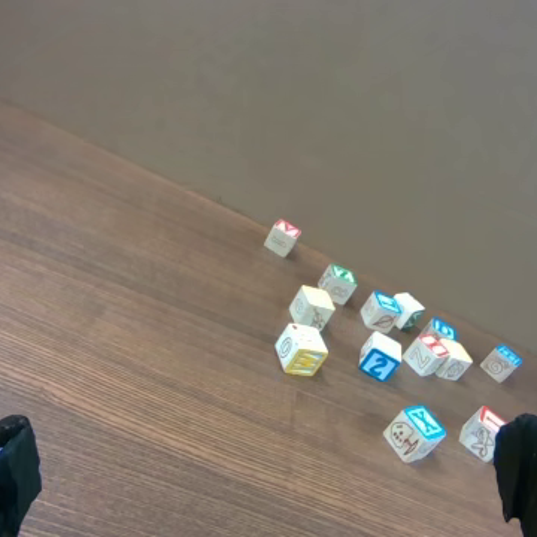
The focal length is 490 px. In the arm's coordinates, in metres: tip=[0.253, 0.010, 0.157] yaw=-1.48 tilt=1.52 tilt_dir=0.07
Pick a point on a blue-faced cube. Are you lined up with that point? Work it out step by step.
Blue-faced cube: pixel (415, 431)
Spot straight below the gripper: below the image
Error right in the image ~ 0.193 m
Error up in the image ~ 0.197 m
Image right, in the arm's axes = (cos(yaw), sin(yaw)) = (cos(-1.48), sin(-1.48)) = (0.091, -0.996)
Image up, in the arm's axes = (-sin(yaw), cos(yaw)) = (0.996, 0.091)
Move = error right * image right + error up * image up = 0.193 * (0.091, -0.996) + 0.197 * (0.996, 0.091) = (0.214, -0.174) m
New position = tip + move = (0.253, 0.010) + (0.214, -0.174) = (0.467, -0.164) m
Distance to move = sqrt(0.214**2 + (-0.174)**2) = 0.276 m
Lined up (within 0.02 m)? 0.276 >= 0.02, so no
